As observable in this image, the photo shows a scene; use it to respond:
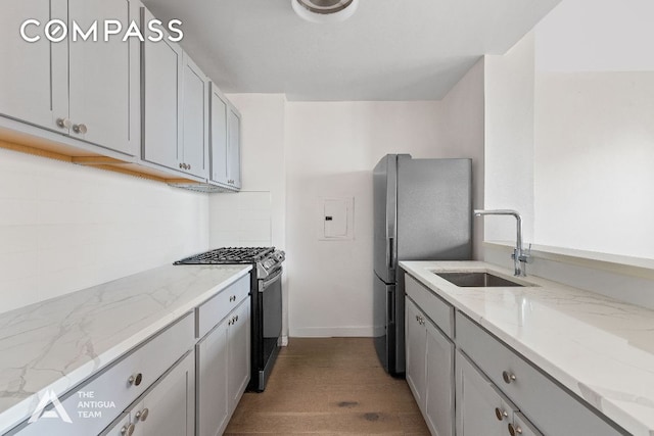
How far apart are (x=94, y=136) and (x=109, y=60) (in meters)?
0.35

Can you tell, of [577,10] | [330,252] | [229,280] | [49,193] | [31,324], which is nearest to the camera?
[31,324]

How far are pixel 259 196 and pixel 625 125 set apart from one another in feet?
11.3

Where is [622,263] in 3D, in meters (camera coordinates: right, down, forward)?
(1.20, 0.19, 1.29)

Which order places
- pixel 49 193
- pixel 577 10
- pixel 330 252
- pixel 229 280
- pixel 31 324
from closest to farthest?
pixel 31 324 < pixel 49 193 < pixel 229 280 < pixel 577 10 < pixel 330 252

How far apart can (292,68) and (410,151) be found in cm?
146

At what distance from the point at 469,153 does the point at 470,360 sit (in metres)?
1.91

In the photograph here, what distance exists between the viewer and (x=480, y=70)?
2.49 meters

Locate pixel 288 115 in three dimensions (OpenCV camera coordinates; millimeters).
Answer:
(-405, -1080, 3348)

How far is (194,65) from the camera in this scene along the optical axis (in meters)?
2.08

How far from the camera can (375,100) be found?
130 inches

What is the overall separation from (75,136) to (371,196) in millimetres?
2609

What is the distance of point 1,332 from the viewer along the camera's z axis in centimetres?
97

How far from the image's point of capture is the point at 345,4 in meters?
1.70

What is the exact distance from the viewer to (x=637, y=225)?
9.43ft

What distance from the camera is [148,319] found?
108cm

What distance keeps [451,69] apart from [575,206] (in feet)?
5.46

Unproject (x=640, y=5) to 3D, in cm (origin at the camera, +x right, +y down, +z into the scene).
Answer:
(224, -152, 227)

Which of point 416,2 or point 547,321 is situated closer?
point 547,321

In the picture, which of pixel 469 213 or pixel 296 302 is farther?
pixel 296 302

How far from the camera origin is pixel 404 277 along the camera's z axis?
243cm

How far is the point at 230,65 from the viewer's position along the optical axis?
8.41 feet

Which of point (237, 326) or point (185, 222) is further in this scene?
point (185, 222)
